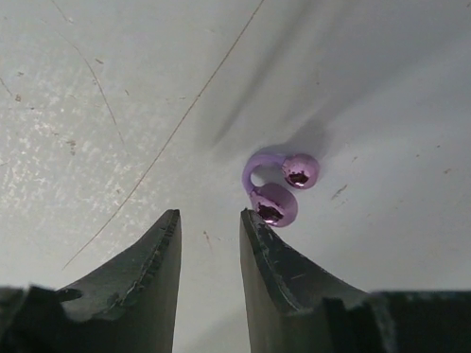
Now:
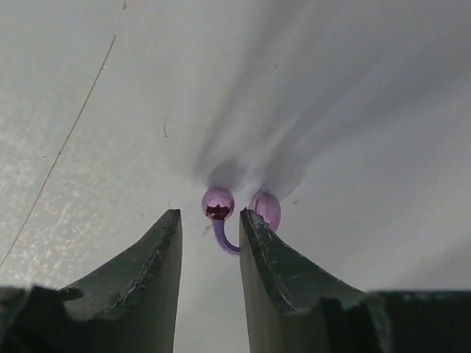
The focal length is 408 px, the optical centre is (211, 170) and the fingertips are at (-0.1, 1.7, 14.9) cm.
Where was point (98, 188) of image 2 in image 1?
[229, 138]
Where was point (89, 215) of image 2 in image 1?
[215, 165]
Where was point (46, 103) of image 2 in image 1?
[195, 38]
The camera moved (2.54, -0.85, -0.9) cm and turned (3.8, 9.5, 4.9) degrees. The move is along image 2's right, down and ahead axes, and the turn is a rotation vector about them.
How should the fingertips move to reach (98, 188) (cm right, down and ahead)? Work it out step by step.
Match in image 1: (229, 138)
Lens distortion: small
Corrected for the turn = (229, 138) rotated by (-3.8, -9.5, -4.9) degrees = (160, 167)
Disparity in x = 160 − 98 = 62 px
Pixels from centre = 160 − 211 = -51 px
Depth = (focal length × move right − pixels from centre × move ahead) ÷ disparity = (408 × 2.54 − (-51) × (-0.9)) ÷ 62 = (1036.32 − 45.9) ÷ 62 = 990.42 ÷ 62 = 16.0 cm
Right of the camera = (x − centre x) × depth ÷ focal length = (98 − 211) × 16.0 ÷ 408 = -4.4 cm
Down from the camera = (y − centre y) × depth ÷ focal length = (188 − 170) × 16.0 ÷ 408 = 0.7 cm
From the fingertips = (right, down, depth) − fingertips = (-4.4, 0.7, 16.0) − (-0.1, 1.7, 14.9) = (-4.3, -1.0, 1.1) cm
Between the fingers? maybe
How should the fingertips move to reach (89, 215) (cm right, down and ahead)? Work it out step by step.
Match in image 1: (215, 165)
Lens distortion: small
Corrected for the turn = (215, 165) rotated by (-3.8, -9.5, -4.9) degrees = (148, 195)
Disparity in x = 148 − 89 = 59 px
Pixels from centre = 148 − 211 = -63 px
Depth = (focal length × move right − pixels from centre × move ahead) ÷ disparity = (408 × 2.54 − (-63) × (-0.9)) ÷ 59 = (1036.32 − 56.7) ÷ 59 = 979.62 ÷ 59 = 16.6 cm
Right of the camera = (x − centre x) × depth ÷ focal length = (89 − 211) × 16.6 ÷ 408 = -5.0 cm
Down from the camera = (y − centre y) × depth ÷ focal length = (215 − 170) × 16.6 ÷ 408 = 1.8 cm
From the fingertips = (right, down, depth) − fingertips = (-5.0, 1.8, 16.6) − (-0.1, 1.7, 14.9) = (-4.9, 0.1, 1.7) cm
Between the fingers? maybe
